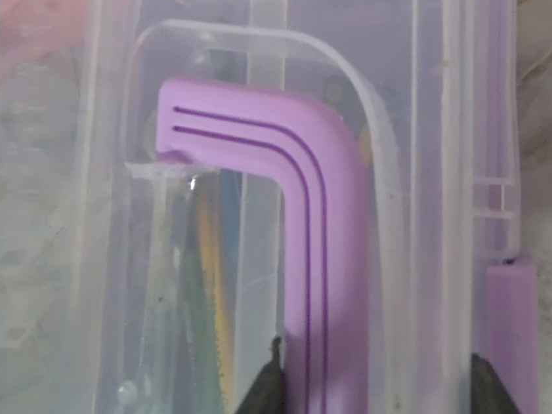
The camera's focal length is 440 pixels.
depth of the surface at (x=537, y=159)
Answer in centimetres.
17.2 centimeters.
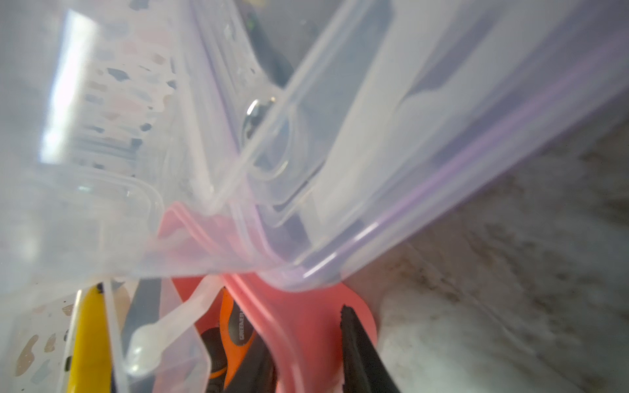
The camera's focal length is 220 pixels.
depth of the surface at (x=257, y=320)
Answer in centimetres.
7.6 centimeters.
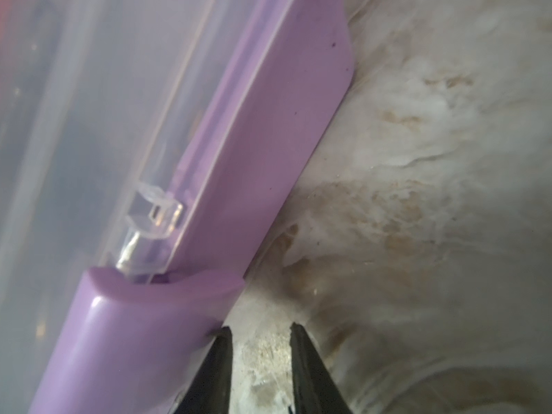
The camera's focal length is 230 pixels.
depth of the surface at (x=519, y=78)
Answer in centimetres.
9.1 centimeters.
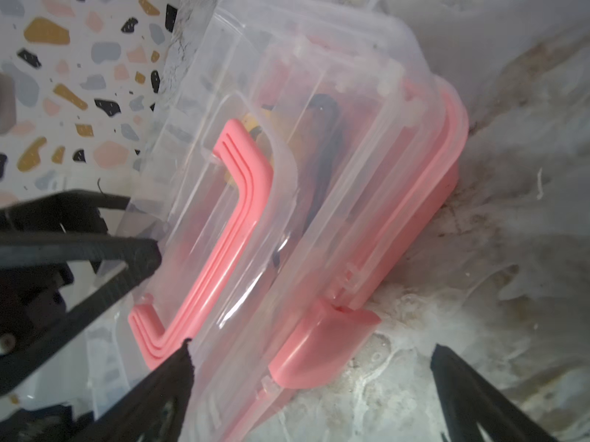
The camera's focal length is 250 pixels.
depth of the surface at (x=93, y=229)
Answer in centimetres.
20.2 centimeters.
